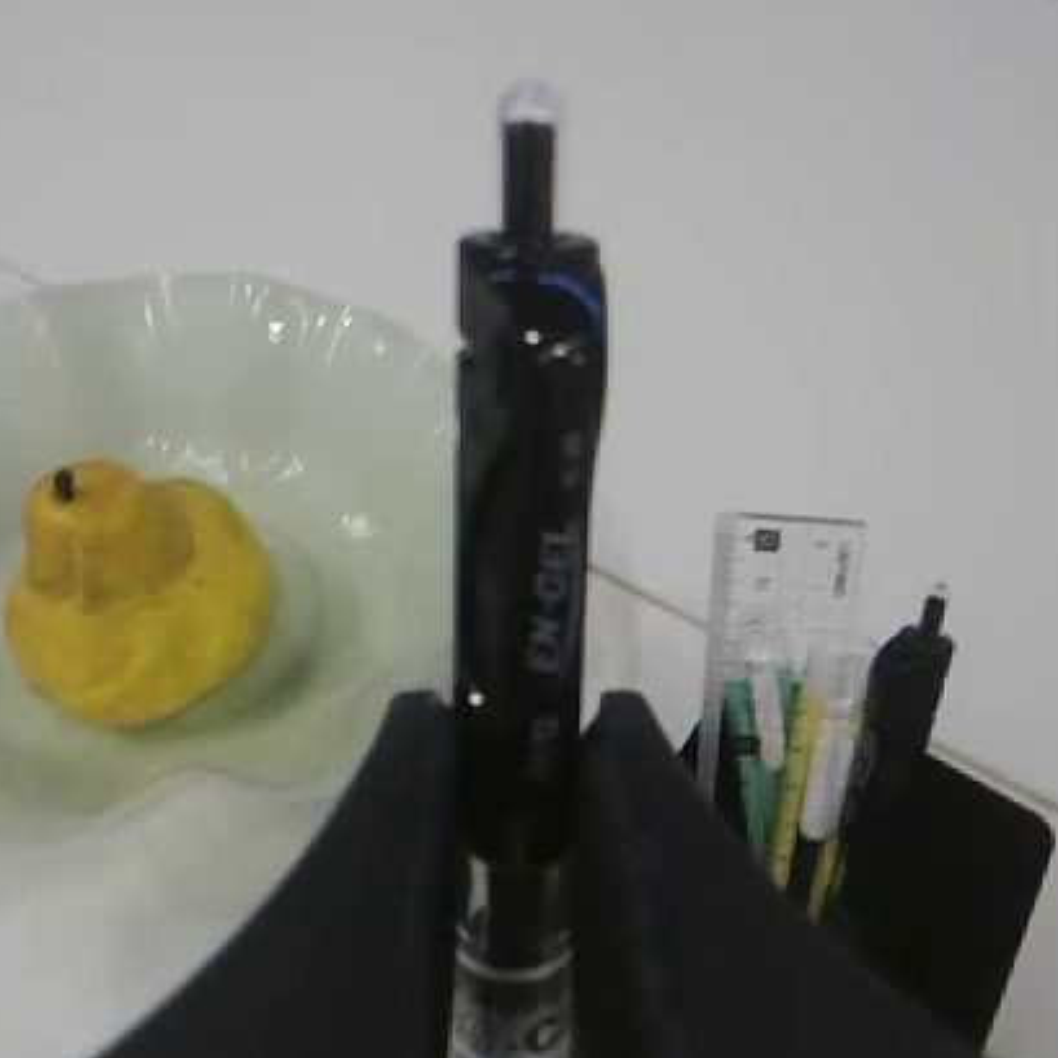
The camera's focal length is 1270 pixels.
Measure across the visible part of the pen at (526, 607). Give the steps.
Actual size ≈ 1.1 cm
Edges: (457, 606), (583, 608)
Size in pixels = √((583 - 457)² + (608 - 606)²) = 126 px
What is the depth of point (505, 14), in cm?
73.8
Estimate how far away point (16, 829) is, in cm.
31.2
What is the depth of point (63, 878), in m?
0.348
